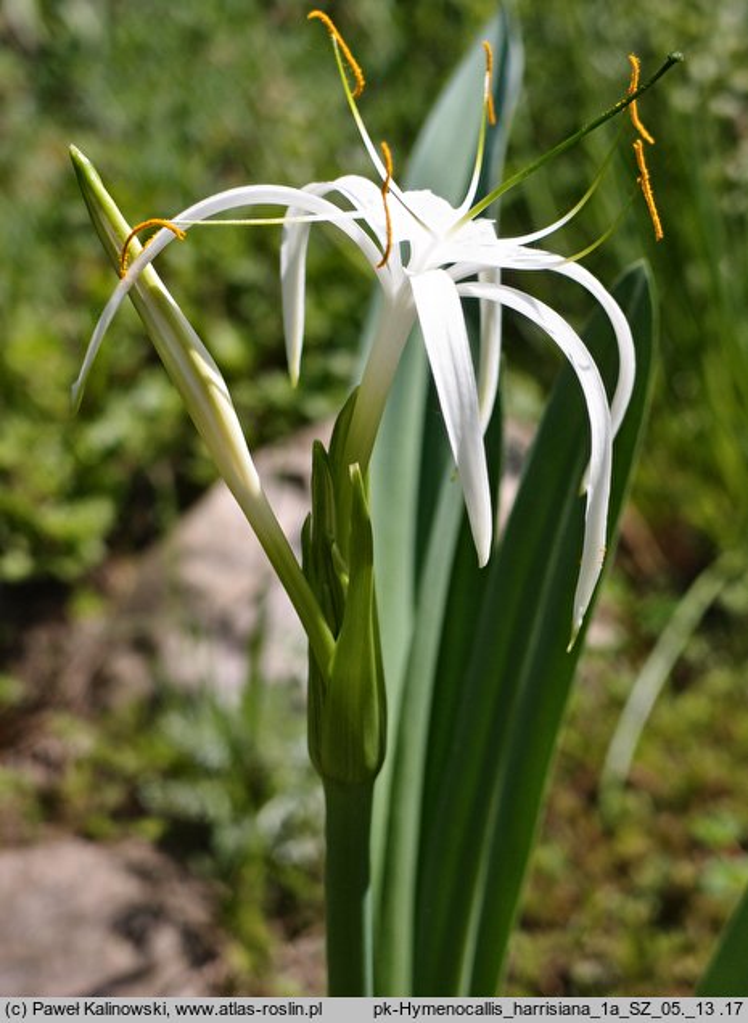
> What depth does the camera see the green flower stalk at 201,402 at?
Approximately 45.8 cm
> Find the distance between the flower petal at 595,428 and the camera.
Approximately 42.7 cm
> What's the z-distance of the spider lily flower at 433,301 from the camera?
Approximately 42.6 cm
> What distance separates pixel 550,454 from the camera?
Approximately 54.9 cm
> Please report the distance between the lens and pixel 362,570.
Approximately 45.2 cm
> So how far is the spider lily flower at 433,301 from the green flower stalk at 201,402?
Approximately 6.8 cm
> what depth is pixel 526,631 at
Approximately 54.9 cm
